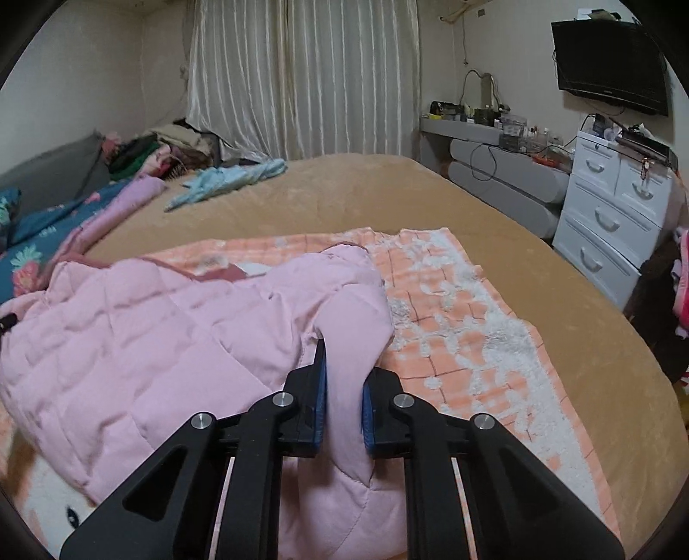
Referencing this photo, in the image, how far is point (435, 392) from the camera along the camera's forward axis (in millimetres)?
224

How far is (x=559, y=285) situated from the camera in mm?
339

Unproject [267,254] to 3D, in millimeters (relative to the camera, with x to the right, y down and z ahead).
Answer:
(-131, -49, 446)

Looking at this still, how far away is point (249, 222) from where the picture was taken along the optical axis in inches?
23.98

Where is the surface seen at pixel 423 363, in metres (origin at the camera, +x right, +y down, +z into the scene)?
(0.083, 0.083, 0.254)

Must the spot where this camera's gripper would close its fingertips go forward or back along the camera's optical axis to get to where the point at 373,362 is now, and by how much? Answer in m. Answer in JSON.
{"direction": "back", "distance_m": 0.034}

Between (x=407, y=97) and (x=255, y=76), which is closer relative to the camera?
(x=255, y=76)

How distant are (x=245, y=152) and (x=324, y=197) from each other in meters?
1.90

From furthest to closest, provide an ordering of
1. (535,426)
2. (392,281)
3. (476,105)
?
(476,105)
(392,281)
(535,426)

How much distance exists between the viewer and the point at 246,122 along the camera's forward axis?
203.0 centimetres

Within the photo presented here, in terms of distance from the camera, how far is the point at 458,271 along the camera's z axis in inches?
15.00

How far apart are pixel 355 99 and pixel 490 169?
4.771 feet

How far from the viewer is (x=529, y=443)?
16.1 cm

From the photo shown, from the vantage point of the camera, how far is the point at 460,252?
1.409 ft

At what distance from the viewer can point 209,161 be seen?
77.15 inches

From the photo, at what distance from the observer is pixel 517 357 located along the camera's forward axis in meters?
0.24

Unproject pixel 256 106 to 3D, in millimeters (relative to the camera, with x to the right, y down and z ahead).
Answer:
(-798, -1626, 1950)

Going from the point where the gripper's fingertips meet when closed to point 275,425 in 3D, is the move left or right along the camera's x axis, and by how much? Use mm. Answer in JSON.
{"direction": "left", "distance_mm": 20}

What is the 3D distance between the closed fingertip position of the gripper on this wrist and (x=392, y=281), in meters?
0.25

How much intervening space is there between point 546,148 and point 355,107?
5.681ft

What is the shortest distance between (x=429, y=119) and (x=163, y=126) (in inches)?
94.66

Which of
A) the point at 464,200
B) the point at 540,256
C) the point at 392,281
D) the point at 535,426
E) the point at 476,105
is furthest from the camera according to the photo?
the point at 476,105

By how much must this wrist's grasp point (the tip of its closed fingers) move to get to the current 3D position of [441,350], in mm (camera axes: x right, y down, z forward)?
(105, 36, 136)

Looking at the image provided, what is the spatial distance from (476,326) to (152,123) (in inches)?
123.49

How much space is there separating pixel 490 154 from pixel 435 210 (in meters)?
1.16

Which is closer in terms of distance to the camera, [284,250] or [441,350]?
[441,350]

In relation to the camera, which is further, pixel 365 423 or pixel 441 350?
pixel 441 350
